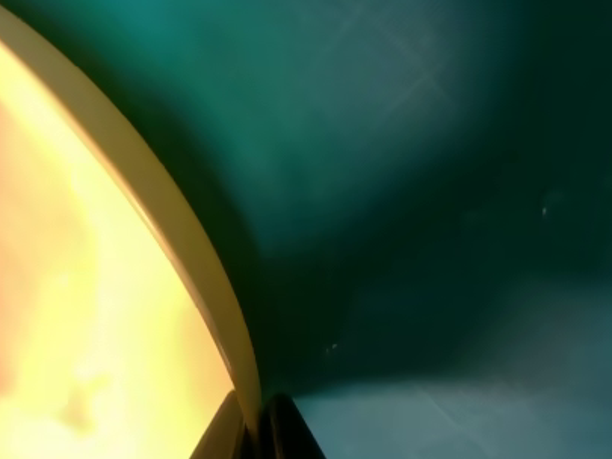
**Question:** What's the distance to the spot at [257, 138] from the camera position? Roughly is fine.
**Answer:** 0.08 meters

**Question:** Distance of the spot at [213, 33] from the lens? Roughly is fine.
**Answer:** 0.08 meters

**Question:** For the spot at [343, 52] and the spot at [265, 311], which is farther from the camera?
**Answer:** the spot at [265, 311]

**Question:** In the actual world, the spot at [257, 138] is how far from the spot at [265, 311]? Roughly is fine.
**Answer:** 0.04 meters

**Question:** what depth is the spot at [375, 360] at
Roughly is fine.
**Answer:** 0.10 meters

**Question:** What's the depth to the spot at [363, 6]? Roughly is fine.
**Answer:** 0.07 meters

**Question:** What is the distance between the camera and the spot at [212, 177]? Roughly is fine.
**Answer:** 0.09 meters

